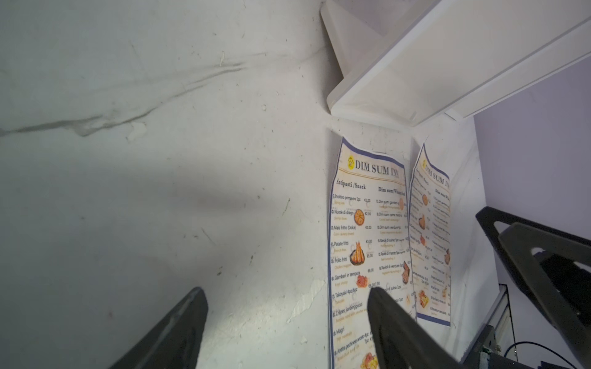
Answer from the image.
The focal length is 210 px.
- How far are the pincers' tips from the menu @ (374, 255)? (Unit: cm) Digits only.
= 13.8
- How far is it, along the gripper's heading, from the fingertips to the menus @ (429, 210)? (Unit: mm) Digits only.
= 185
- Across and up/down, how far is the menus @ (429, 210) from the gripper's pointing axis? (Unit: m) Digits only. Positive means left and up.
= -0.200, -0.081
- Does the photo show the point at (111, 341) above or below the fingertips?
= below
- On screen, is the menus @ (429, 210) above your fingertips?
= yes
